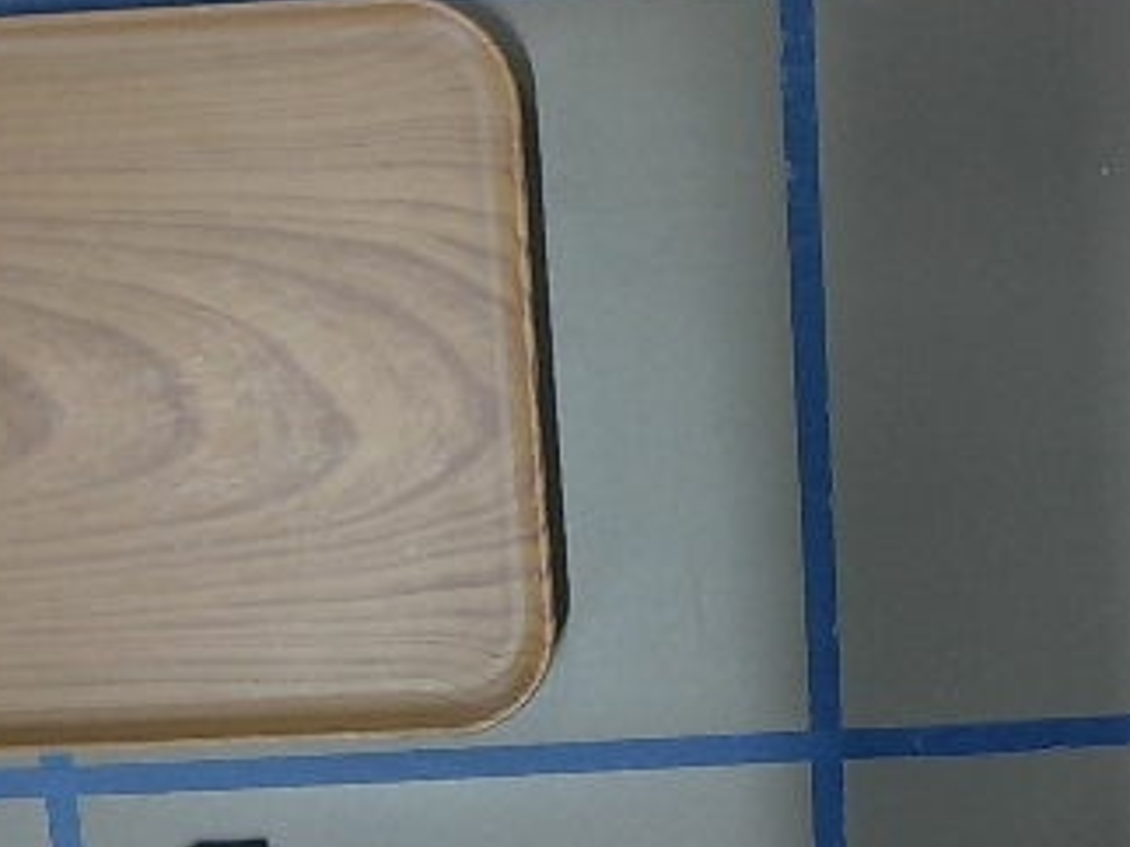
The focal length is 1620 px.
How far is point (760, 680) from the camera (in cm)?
50.5
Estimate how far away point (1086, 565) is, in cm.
49.7
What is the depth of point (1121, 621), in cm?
49.9
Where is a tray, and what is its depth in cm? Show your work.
Pixel: (5, 383)
Endpoints: (5, 18), (46, 742)
Size in pixels = √((46 − 5)² + (742 − 18)²) = 725 px
Actual size ≈ 22.5 cm
Depth = focal length × actual size ÷ size in pixels = 1620 × 22.5 ÷ 725 = 50.3 cm
